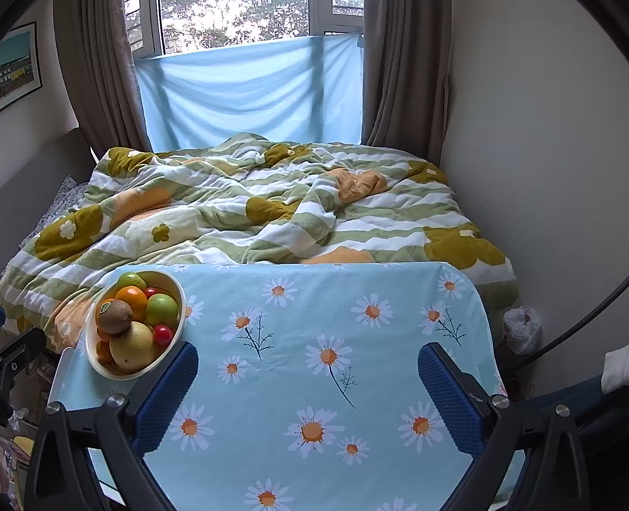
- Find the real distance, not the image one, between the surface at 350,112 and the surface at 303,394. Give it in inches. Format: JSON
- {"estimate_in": 59.4}
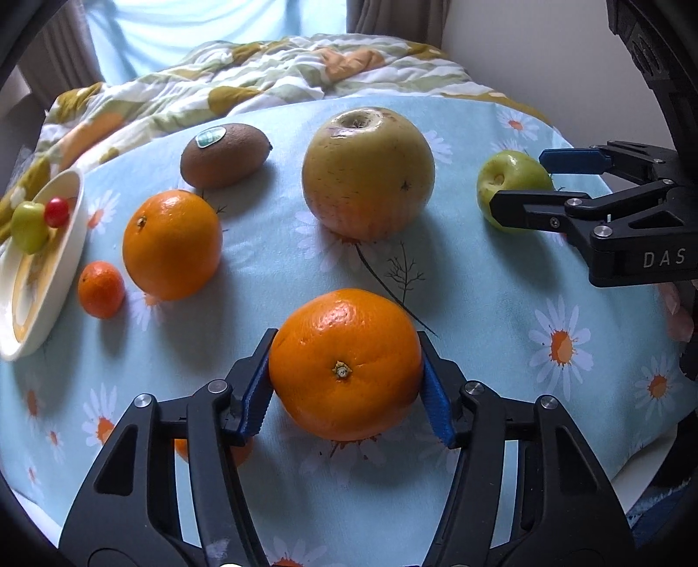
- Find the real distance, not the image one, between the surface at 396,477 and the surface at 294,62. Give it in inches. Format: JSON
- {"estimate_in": 31.1}
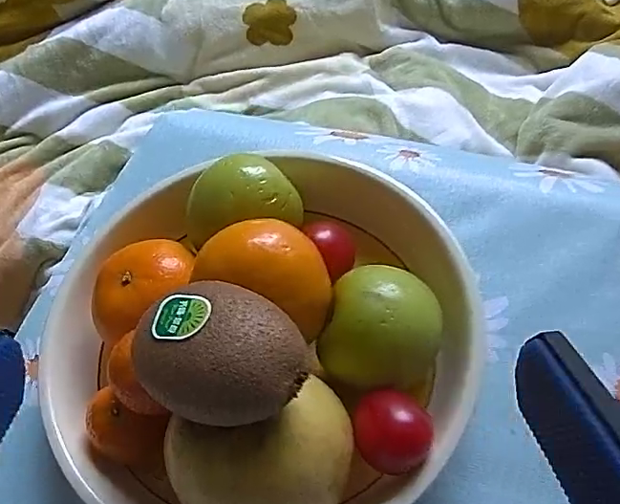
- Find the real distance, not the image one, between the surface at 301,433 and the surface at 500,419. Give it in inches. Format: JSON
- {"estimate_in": 4.0}
